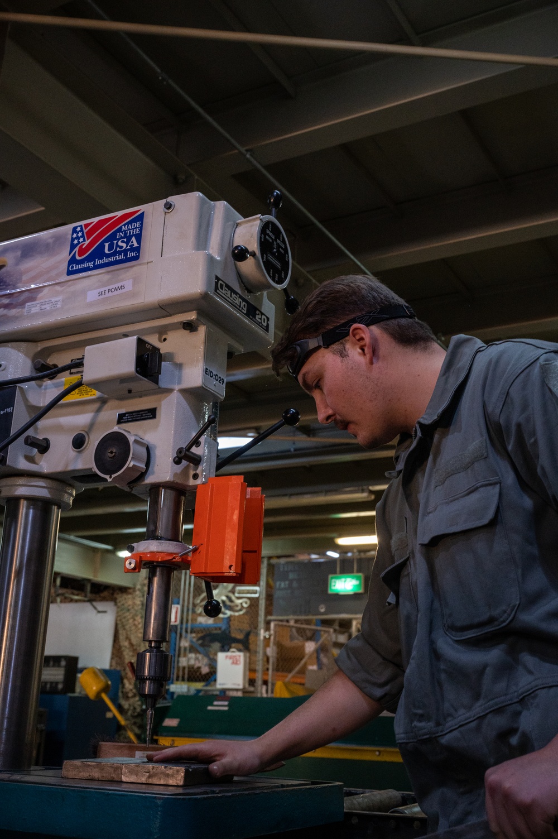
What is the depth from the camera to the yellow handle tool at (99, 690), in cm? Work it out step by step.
Edge pixels: (92, 667), (136, 744)
True size across the line of sight ≈ 31.5 cm
Apparent size = √((136 − 92)² + (744 − 667)²) = 89 px
Focal length ≈ 740 px
Depth = focal length × true size ÷ apparent size = 740 × 31.5 ÷ 89 = 261.9 cm
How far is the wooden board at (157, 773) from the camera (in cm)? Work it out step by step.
Edge pixels: (62, 764), (232, 777)
True size across the line of sight ≈ 24.7 cm
Apparent size = √((232 − 62)² + (777 − 764)²) = 170 px
Depth = focal length × true size ÷ apparent size = 740 × 24.7 ÷ 170 = 107.5 cm
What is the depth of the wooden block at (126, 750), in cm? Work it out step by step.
Edge pixels: (96, 749), (164, 749)
True size across the line of sight ≈ 11.7 cm
Apparent size = 164 − 96 = 68 px
Depth = focal length × true size ÷ apparent size = 740 × 11.7 ÷ 68 = 127.3 cm
